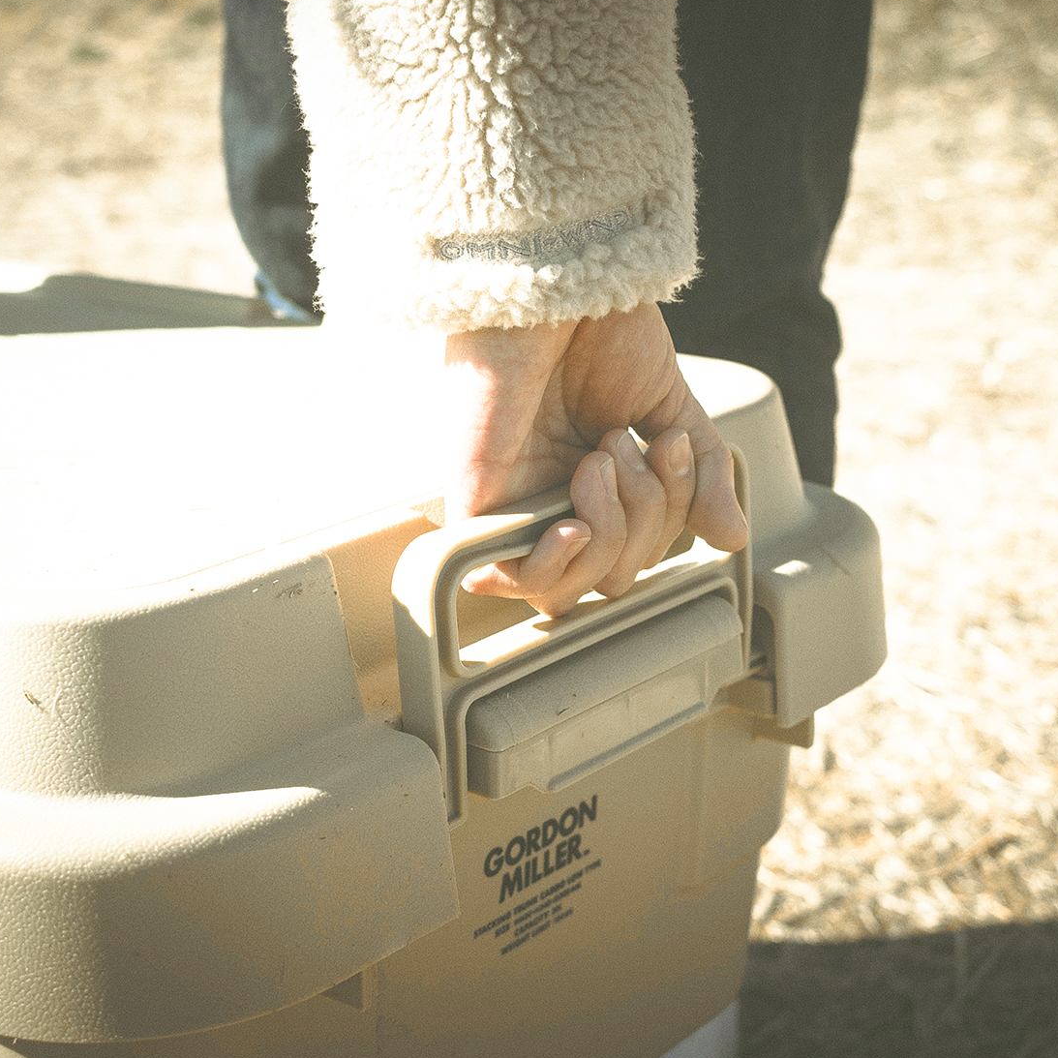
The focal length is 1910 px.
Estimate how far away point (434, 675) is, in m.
0.604
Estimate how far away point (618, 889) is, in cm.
75.1
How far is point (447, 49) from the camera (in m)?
0.588
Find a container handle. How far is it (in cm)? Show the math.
Position in the image: (536, 636)
Opposite edges: (401, 664), (749, 514)
Span in the image = sqrt((749 - 401)**2 + (664 - 514)**2) = 379 px
Actual span ~ 12.3 cm
Depth = focal length * actual span / span in the image = 1910 * 12.3 / 379 = 62.0 cm
